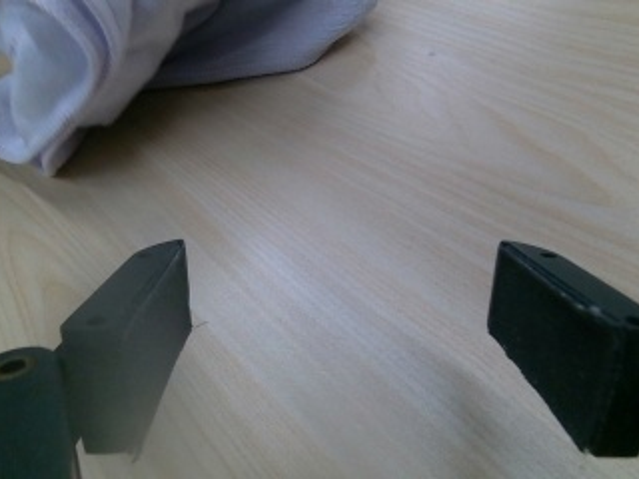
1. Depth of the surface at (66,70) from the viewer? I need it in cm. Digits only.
18.2
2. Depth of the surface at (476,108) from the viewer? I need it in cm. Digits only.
19.8
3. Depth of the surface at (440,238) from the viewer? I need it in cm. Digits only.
16.3
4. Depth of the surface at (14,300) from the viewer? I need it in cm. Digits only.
17.4
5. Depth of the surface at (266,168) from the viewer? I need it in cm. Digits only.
19.6
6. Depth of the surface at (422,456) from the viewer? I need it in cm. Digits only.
12.3
